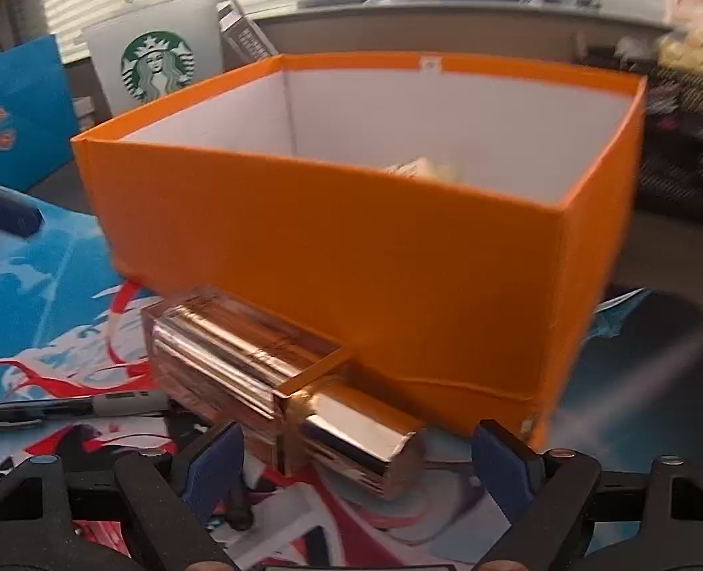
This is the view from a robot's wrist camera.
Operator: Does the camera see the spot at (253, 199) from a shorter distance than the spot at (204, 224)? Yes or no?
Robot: yes
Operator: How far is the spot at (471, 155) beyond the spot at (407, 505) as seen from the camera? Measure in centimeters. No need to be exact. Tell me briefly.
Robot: by 17 cm
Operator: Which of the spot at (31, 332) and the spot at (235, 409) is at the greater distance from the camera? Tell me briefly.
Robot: Farther: the spot at (31, 332)
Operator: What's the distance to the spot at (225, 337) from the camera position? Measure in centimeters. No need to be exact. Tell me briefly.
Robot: Somewhere near 19 cm.
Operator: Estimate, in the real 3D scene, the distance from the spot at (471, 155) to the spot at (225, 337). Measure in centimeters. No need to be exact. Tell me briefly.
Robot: ~22 cm
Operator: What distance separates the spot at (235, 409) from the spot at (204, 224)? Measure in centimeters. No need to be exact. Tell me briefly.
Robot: Around 8 cm, point to point.
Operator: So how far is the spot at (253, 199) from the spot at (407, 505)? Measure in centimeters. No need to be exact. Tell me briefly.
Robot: Around 12 cm.
